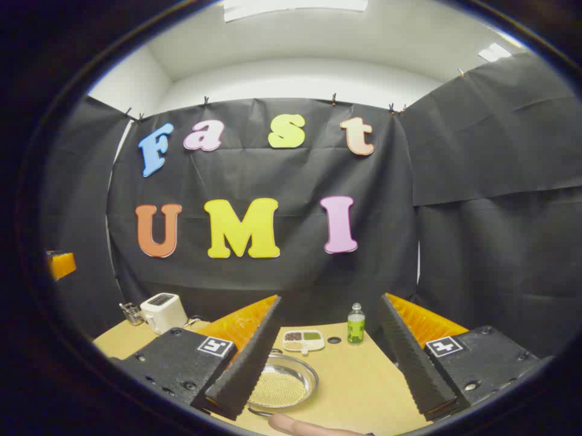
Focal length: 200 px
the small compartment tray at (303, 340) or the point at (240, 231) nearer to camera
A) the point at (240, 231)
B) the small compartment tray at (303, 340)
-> B)
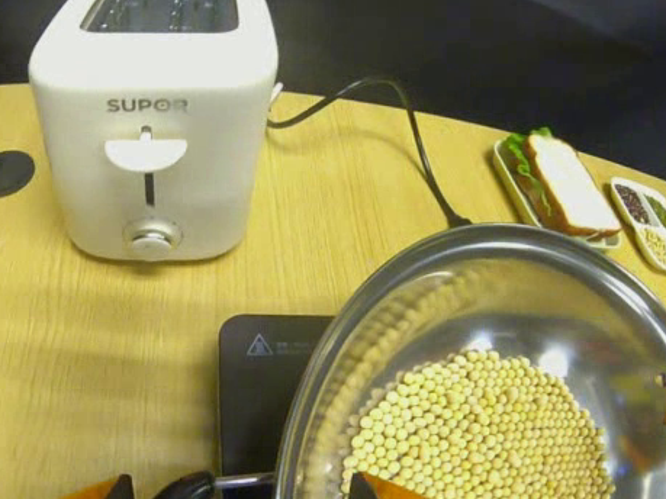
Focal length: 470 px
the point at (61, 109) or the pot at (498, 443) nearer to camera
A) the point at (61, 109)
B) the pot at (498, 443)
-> A)
